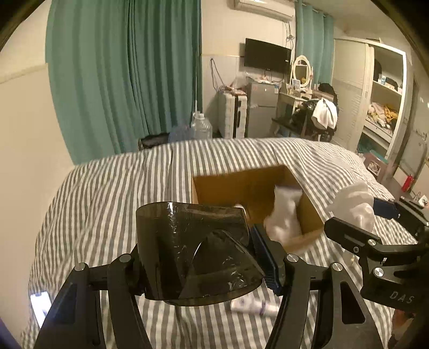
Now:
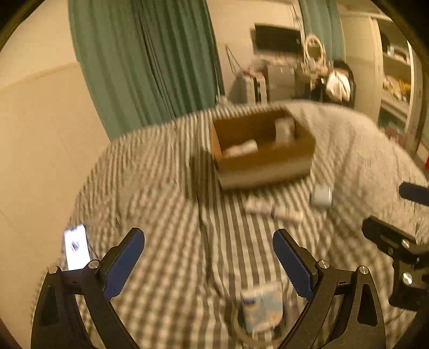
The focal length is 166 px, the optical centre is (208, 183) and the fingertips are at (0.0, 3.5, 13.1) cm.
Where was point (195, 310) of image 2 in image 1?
out of view
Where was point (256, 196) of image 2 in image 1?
[244, 289]
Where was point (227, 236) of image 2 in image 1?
[210, 334]
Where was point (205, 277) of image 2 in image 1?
out of view
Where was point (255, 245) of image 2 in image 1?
[242, 344]
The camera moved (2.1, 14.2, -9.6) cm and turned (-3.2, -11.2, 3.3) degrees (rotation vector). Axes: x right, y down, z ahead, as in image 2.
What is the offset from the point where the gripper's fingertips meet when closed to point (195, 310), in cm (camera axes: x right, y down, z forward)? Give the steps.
Match in image 1: out of view, so can't triangulate
Estimated depth ≈ 17.5 cm
Right of the camera ≈ -1.8 cm
Down from the camera ≈ 17.1 cm
From the fingertips = (right, down, depth) - fingertips = (-1.8, 17.1, 17.5) - (0.0, 3.5, 13.1) = (-1.8, 13.6, 4.4) cm
Would closing now pinch that exact spot? no
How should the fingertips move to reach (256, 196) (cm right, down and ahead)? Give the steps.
Match in image 1: (244, 289)
Lens distortion: too large to triangulate
Estimated depth ≈ 34.8 cm
Right of the camera ≈ 10.5 cm
Down from the camera ≈ 2.7 cm
From the fingertips = (right, down, depth) - fingertips = (10.5, 2.7, 34.8) - (0.0, 3.5, 13.1) = (10.5, -0.8, 21.7) cm
Would closing now pinch that exact spot? no
